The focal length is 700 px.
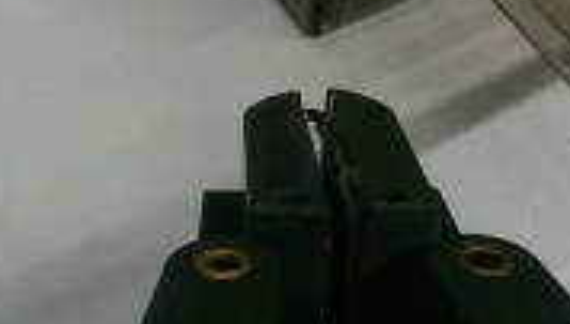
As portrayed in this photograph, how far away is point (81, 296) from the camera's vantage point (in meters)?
0.175

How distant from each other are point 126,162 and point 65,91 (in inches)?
1.23

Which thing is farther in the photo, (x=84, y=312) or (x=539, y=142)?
(x=539, y=142)

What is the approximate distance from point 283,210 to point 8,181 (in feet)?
0.437

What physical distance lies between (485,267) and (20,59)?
17.3cm

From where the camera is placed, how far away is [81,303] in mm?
174

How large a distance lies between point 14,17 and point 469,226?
153mm

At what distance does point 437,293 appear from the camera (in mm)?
73

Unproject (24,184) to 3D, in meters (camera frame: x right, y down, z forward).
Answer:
(-0.072, 0.006, 0.189)

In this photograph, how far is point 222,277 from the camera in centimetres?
7.2

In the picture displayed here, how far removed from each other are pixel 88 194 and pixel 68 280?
0.082ft

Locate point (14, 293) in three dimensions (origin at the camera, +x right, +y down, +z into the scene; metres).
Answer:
(-0.069, 0.033, 0.174)

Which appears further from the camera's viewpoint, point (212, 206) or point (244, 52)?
point (244, 52)

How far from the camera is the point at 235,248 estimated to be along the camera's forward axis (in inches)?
3.01

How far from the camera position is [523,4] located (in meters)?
0.143

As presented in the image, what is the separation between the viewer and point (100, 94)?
0.206m

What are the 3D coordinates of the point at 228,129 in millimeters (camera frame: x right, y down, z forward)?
(-17, -10, 204)

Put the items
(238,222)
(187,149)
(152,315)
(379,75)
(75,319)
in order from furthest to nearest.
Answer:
(379,75) > (187,149) > (75,319) > (238,222) > (152,315)

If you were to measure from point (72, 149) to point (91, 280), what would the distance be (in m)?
0.040

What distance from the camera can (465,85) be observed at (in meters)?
0.221

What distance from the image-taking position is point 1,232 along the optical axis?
0.181 meters

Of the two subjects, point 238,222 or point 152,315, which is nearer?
point 152,315

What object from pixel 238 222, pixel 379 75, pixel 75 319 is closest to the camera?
pixel 238 222
